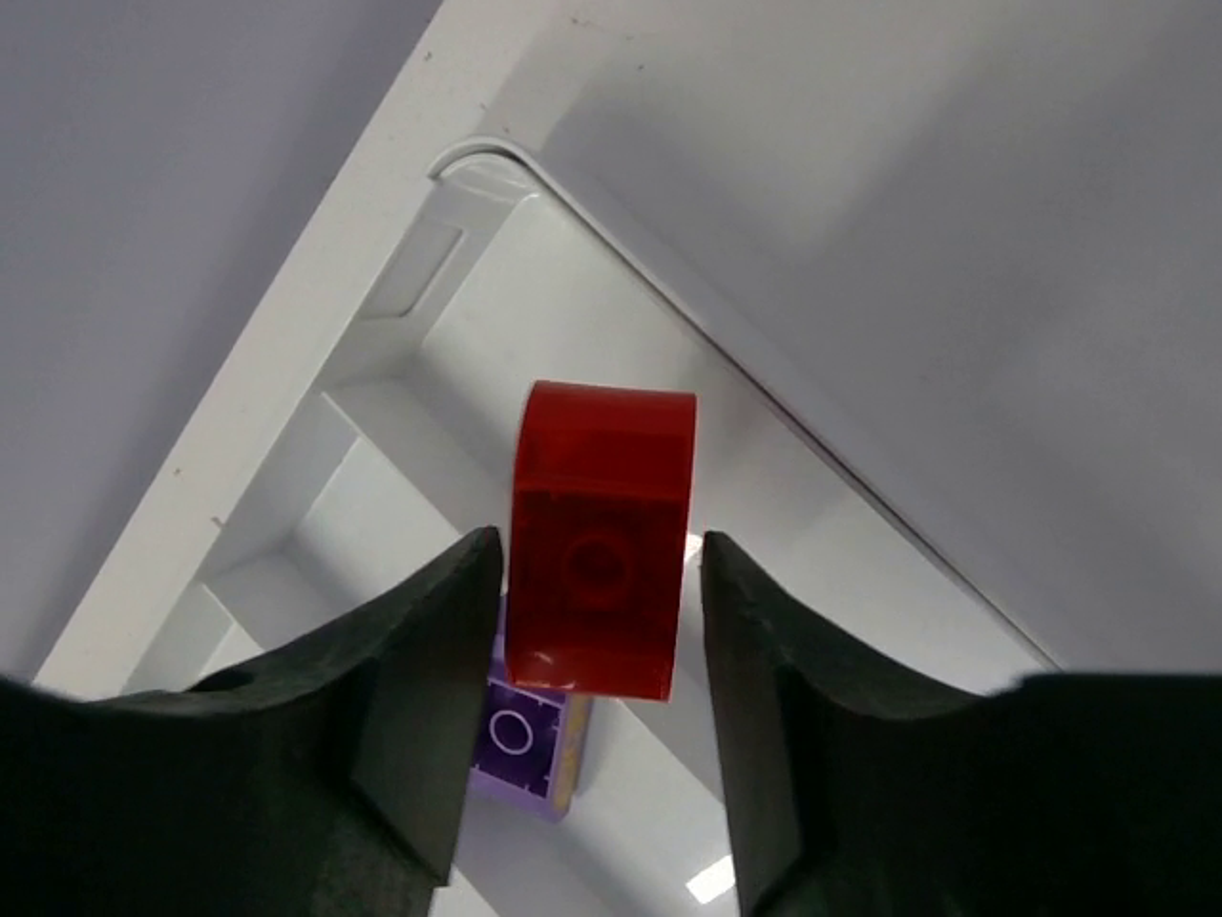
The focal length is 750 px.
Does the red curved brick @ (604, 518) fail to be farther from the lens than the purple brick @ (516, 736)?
Yes.
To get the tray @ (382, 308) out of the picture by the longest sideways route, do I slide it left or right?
Right.
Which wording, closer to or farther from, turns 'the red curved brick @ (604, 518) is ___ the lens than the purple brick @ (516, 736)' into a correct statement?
Closer to.
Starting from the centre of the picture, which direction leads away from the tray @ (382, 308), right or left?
Right.
